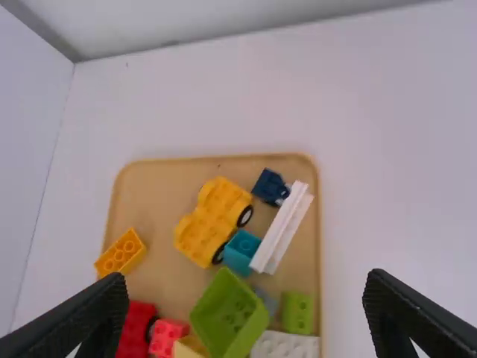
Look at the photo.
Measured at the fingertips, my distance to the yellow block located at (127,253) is 29.9 cm.
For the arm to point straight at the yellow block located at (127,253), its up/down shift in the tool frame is 16.0 cm down.
